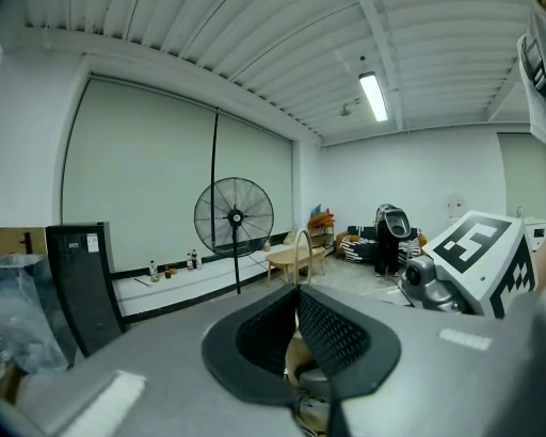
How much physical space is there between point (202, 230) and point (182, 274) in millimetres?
682

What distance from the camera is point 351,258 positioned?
2.765 metres

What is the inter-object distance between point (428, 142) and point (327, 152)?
226.1cm

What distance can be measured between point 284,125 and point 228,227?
7.024 ft

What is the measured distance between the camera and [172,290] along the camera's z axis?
151.6 centimetres

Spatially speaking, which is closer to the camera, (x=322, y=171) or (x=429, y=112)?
(x=429, y=112)

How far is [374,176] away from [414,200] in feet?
3.166

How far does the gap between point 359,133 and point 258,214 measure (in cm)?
302.5

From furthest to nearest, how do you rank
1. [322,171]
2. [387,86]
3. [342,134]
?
[322,171] > [342,134] > [387,86]

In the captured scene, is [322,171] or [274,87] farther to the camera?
[322,171]

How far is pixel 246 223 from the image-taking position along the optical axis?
1.675 meters

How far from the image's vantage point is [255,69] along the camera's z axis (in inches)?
62.04

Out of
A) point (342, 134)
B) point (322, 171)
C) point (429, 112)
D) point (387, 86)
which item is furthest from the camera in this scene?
point (322, 171)

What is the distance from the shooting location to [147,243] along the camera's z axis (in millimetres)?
1532

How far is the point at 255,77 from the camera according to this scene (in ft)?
5.624

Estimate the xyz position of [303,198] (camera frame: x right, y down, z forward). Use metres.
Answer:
(0.614, -0.402, 3.195)

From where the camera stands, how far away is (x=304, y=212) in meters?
3.249

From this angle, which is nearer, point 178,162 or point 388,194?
point 178,162

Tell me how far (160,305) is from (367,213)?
147.03 inches

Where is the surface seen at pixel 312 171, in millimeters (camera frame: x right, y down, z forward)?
(886, -1070, 3426)

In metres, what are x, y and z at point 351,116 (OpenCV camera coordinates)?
(1.467, -1.969, 2.517)

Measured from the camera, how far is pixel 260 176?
2.651 meters

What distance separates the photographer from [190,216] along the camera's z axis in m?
1.871
